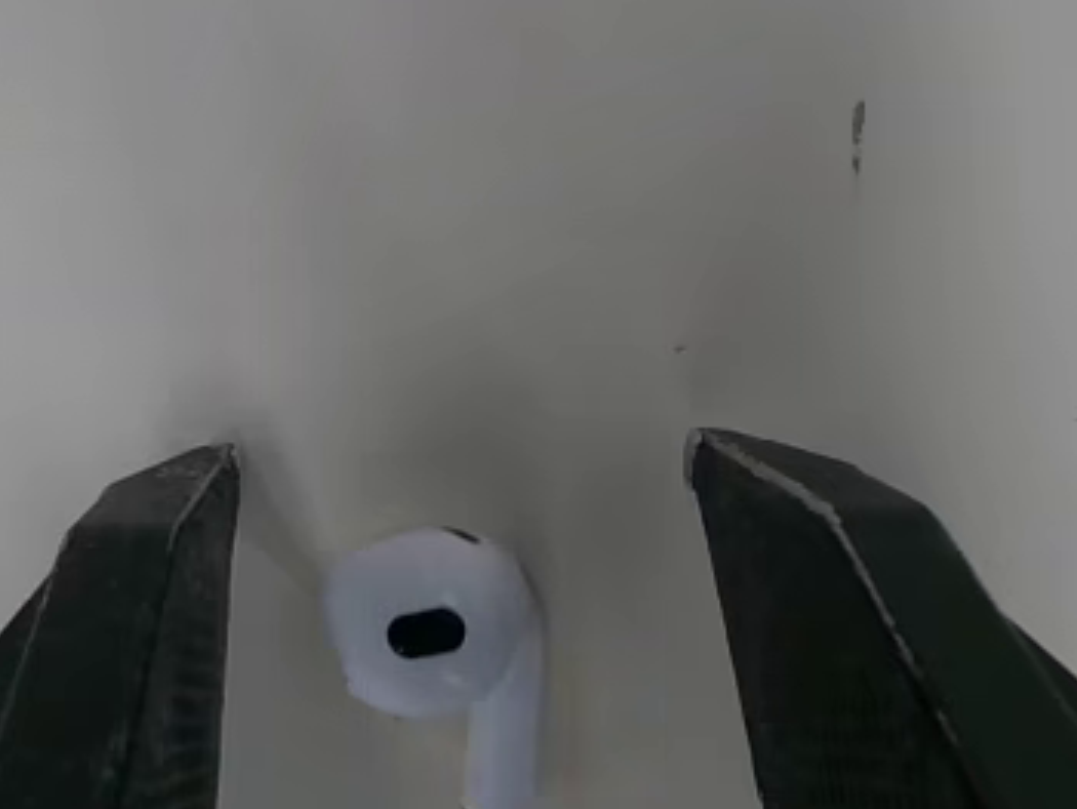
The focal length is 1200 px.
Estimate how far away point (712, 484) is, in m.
0.099
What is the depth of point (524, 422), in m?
0.106
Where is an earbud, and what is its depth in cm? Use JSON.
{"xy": [432, 613], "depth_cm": 10.6}
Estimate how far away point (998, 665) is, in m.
0.065
